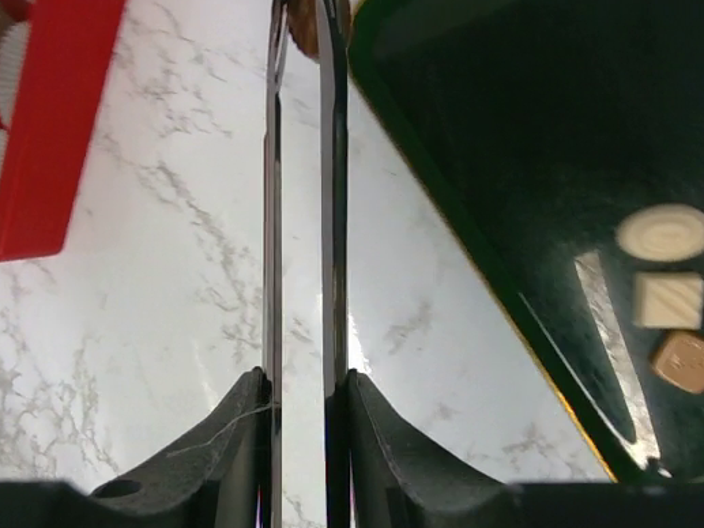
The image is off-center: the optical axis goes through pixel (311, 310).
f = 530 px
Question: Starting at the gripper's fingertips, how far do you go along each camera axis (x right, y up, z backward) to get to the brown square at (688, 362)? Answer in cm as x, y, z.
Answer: (18.3, -0.4, -10.4)

